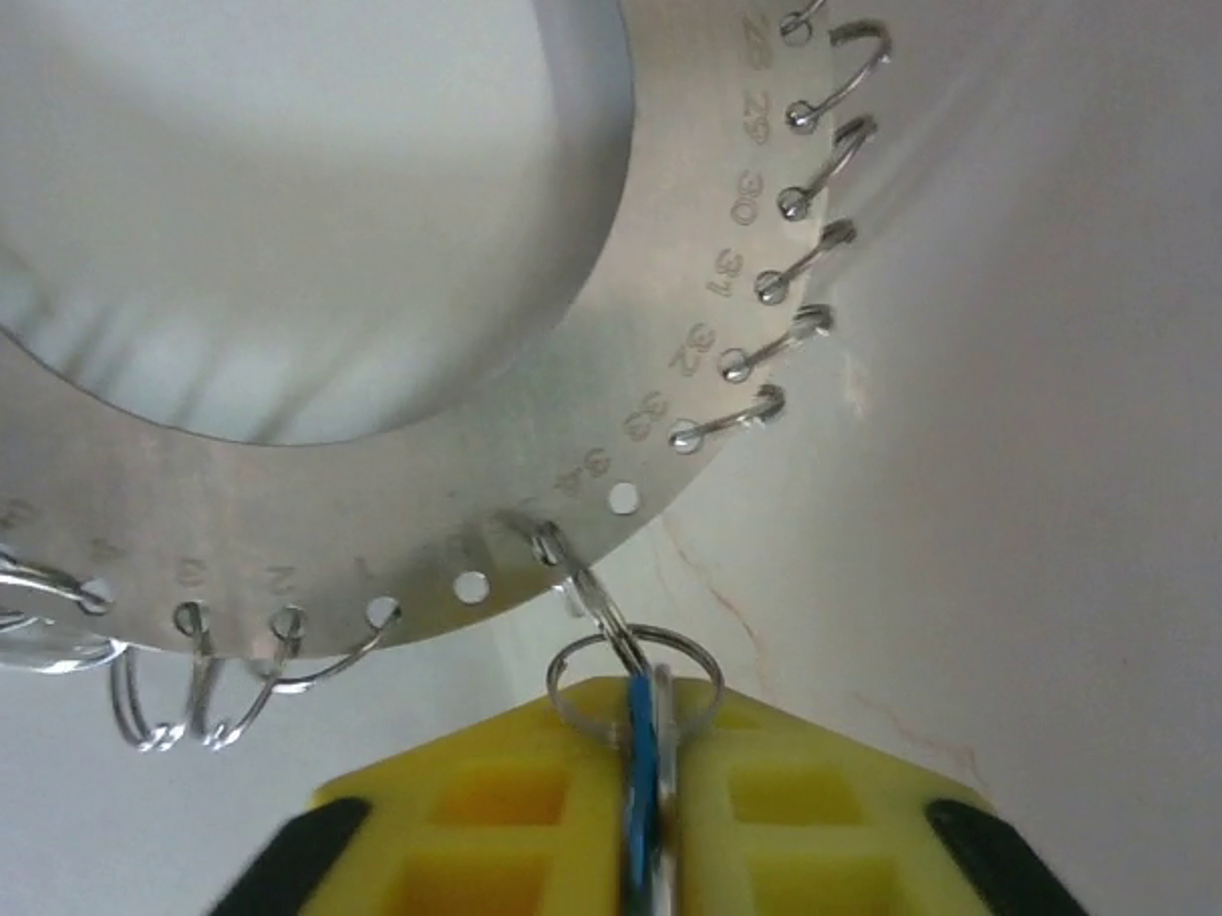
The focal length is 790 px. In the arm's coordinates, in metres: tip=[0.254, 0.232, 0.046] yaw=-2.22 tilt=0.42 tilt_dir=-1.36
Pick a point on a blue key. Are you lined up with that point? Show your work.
Blue key: pixel (643, 766)
Spot straight below the gripper: (594, 619)
Gap right in the image ~ -0.008 m (measured parallel to the ground, though from here the point appears right of the landing spot)
Gap up in the image ~ 0.007 m (measured parallel to the ground, though from here the point appears below the landing spot)
Image right, in the arm's axes = (cos(yaw), sin(yaw)) = (cos(-2.22), sin(-2.22)) = (-0.605, -0.797)
Image up, in the arm's axes = (-sin(yaw), cos(yaw)) = (0.797, -0.605)
Move = gap right * image right + gap up * image up = -0.008 * (-0.605, -0.797) + 0.007 * (0.797, -0.605) = (0.010, 0.002) m
Target = tip + move = (0.254, 0.232) + (0.010, 0.002) = (0.264, 0.234) m
Distance to move = sqrt(0.010**2 + 0.002**2) = 0.010 m
Lined up (within 0.02 m)? 0.010 < 0.02, so yes
